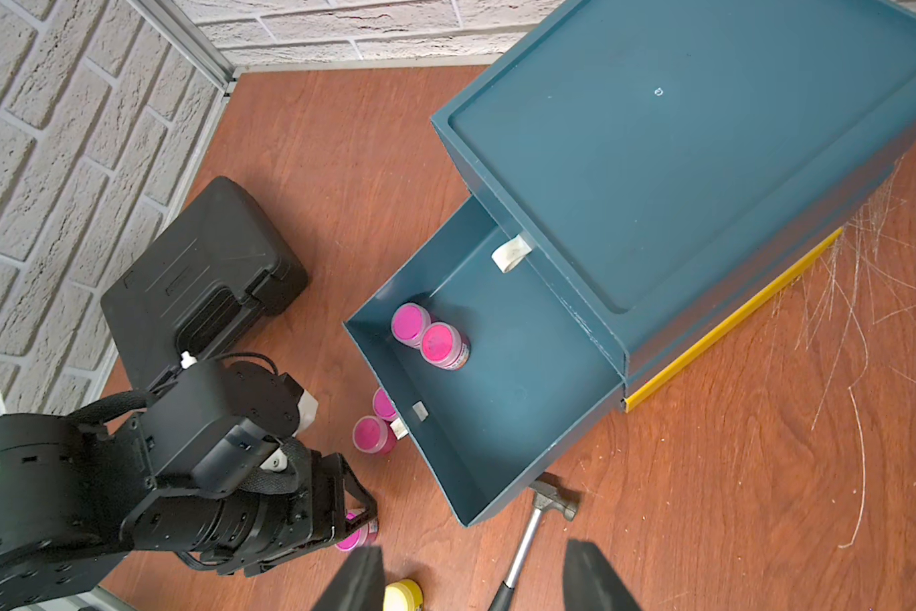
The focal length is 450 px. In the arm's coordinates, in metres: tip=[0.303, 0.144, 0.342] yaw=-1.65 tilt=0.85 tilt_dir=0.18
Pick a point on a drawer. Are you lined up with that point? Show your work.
Drawer: at (523, 365)
Spot straight below the gripper: (586, 512)
Offset right in the image: about -0.041 m
Offset up in the image: about 0.111 m
Image right, in the arm's axes = (cos(yaw), sin(yaw)) = (cos(-1.65), sin(-1.65)) = (-0.079, -0.997)
Image up, in the arm's axes = (-sin(yaw), cos(yaw)) = (0.997, -0.079)
Move = offset right * image right + offset up * image up = -0.041 * (-0.079, -0.997) + 0.111 * (0.997, -0.079) = (0.114, 0.032) m
New position = tip + move = (0.303, 0.144) + (0.114, 0.032) = (0.417, 0.176) m
Distance to move = sqrt(0.114^2 + 0.032^2) = 0.118 m
Lined up (within 0.02 m)? 0.118 >= 0.02, so no
